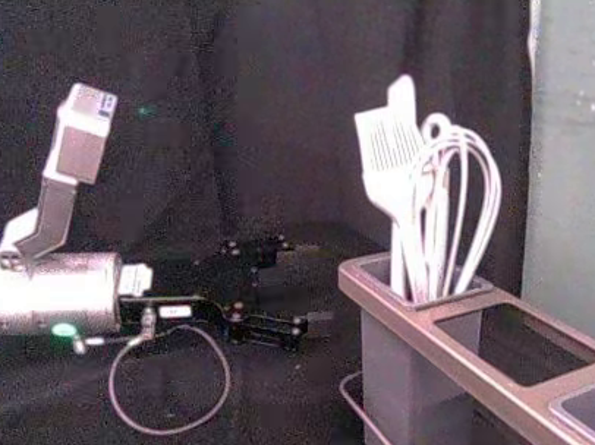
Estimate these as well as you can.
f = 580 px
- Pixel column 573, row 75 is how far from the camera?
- Close to 0.82m.
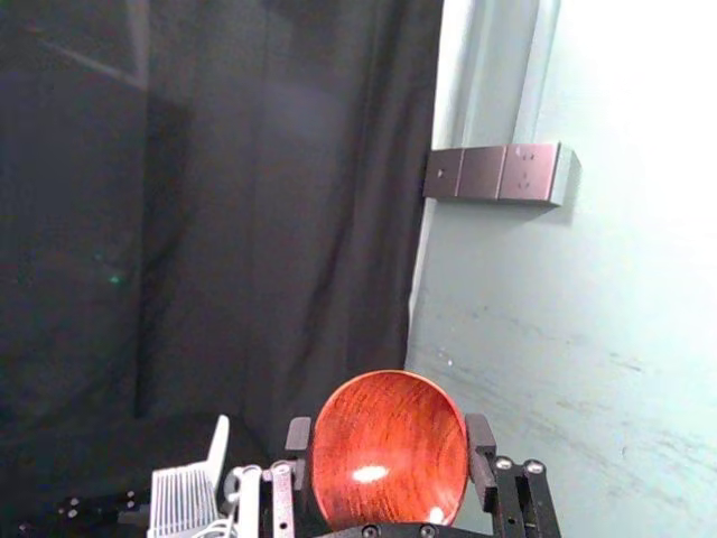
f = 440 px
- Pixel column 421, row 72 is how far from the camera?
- Close to 0.84m.
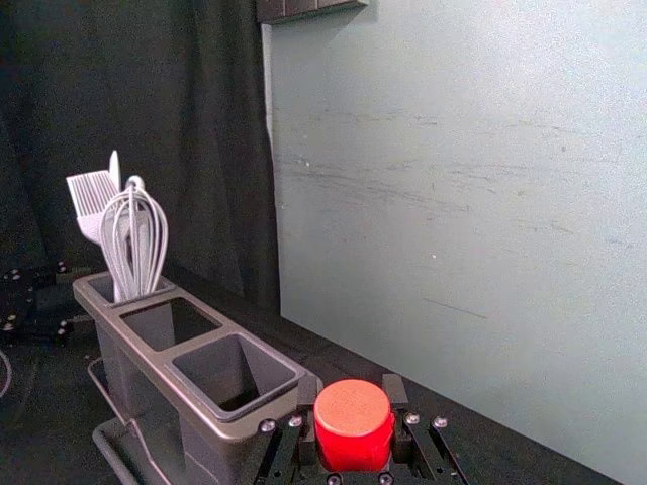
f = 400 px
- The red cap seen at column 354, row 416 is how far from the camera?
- Close to 0.13m.
